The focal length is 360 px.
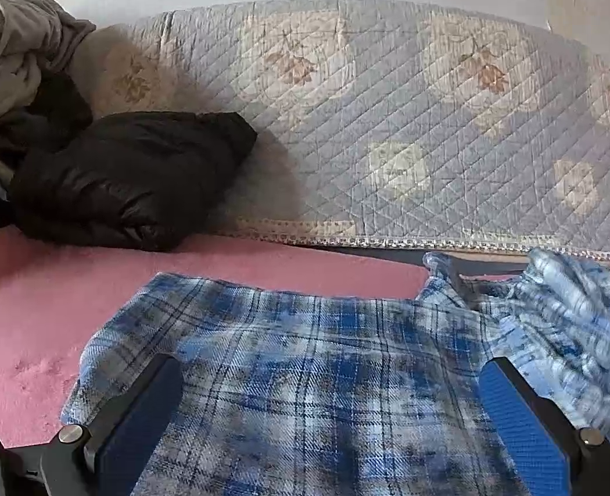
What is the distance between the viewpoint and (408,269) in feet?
1.18

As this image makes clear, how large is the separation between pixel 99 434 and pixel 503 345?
0.24 metres

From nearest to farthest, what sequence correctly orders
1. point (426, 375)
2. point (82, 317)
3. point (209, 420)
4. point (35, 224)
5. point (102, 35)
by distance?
1. point (209, 420)
2. point (426, 375)
3. point (82, 317)
4. point (35, 224)
5. point (102, 35)

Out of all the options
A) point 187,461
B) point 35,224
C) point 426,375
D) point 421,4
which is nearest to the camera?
point 187,461

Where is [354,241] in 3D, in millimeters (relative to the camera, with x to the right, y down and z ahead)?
(59, -9, 434)

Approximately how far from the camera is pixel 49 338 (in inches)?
7.69

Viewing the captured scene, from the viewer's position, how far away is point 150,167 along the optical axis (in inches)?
13.86

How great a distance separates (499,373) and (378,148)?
413 mm

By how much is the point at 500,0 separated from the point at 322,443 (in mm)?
693

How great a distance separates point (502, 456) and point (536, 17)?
683mm

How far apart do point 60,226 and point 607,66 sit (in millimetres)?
863

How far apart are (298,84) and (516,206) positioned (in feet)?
1.17

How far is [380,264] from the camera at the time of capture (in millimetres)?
365

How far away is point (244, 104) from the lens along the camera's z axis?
1.630ft

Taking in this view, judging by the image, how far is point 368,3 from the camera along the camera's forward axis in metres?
0.46

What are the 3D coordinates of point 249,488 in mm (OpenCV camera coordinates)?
(-24, 96, 120)

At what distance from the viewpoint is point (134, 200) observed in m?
0.33

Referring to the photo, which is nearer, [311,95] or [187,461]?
[187,461]

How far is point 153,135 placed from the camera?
0.38 metres

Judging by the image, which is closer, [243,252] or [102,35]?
[243,252]

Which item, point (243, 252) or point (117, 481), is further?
point (243, 252)

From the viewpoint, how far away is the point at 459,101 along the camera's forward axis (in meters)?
0.45

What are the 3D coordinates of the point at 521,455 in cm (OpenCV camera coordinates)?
(5.8, 5.7, 7.3)
